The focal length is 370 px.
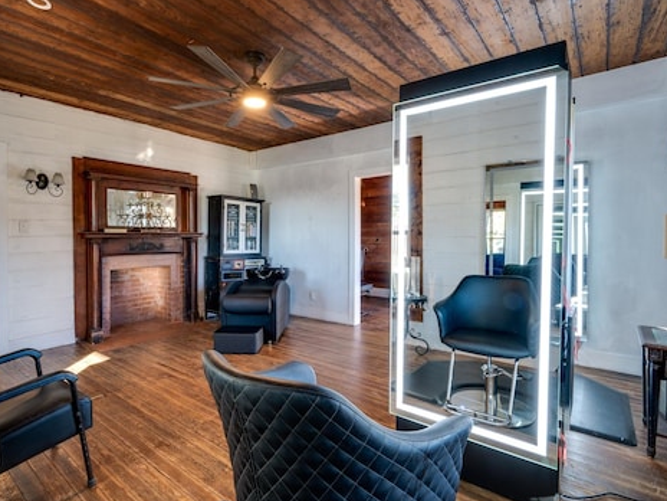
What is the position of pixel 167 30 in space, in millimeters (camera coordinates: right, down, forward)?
(-1213, -1589, 2545)

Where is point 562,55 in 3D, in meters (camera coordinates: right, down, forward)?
(0.97, -0.84, 1.63)

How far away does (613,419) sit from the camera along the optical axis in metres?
2.67

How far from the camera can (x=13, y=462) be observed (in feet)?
4.99

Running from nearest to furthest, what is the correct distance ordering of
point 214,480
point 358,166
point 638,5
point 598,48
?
point 214,480 → point 638,5 → point 598,48 → point 358,166

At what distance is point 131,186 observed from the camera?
4.54 meters

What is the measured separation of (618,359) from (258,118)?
179 inches

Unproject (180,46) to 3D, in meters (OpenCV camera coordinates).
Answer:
(-1.21, -1.60, 2.77)

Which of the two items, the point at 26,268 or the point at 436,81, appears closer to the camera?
the point at 436,81

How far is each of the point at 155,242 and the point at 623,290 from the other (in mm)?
5212

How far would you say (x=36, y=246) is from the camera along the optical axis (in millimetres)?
3781

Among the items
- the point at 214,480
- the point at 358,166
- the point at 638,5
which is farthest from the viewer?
the point at 358,166

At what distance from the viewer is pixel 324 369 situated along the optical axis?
11.6 feet

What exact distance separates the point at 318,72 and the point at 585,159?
8.56ft

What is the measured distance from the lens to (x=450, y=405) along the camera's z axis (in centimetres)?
268

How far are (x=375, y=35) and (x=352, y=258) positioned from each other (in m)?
3.09

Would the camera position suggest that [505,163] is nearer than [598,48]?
No

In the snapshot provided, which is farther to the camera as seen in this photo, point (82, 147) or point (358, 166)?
point (358, 166)

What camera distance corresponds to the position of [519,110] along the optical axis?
8.12 ft

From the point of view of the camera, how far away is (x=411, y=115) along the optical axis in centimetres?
220

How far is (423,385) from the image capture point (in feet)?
10.2

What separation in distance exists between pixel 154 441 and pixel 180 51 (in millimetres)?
2843

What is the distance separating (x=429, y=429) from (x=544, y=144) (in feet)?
4.71
